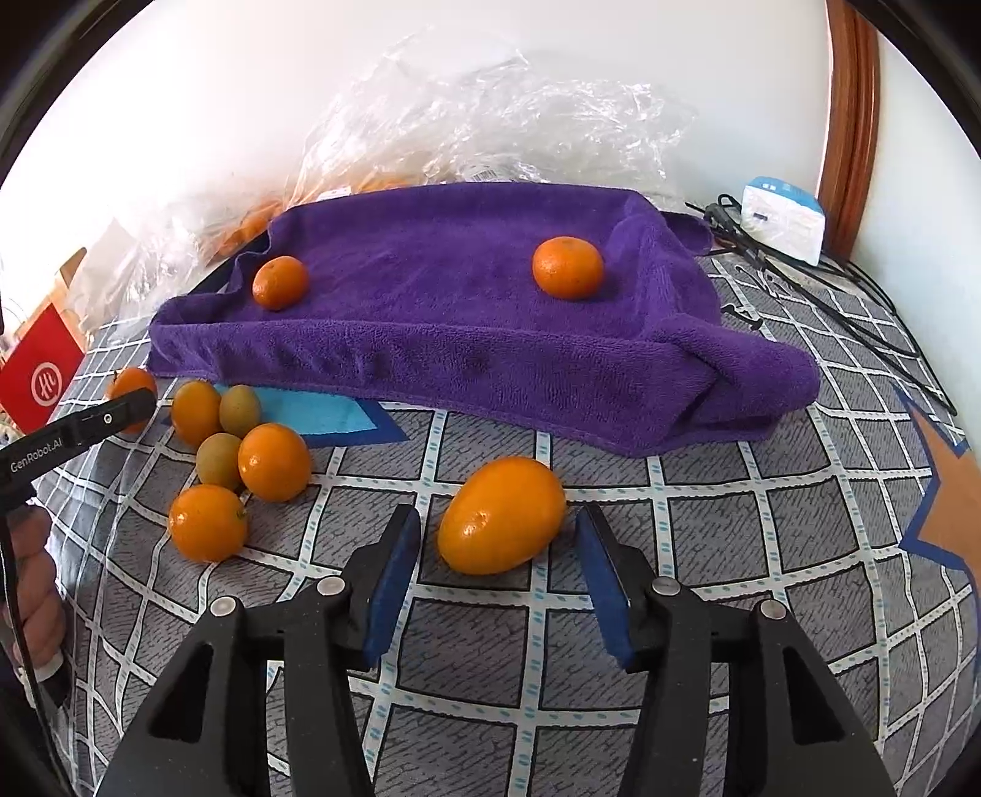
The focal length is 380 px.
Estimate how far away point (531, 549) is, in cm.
10.3
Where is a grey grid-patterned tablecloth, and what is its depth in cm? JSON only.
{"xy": [736, 534], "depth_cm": 10.9}
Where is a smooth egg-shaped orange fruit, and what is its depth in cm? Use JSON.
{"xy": [501, 515], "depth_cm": 10.1}
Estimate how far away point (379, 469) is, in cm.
14.3
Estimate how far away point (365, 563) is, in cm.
8.4
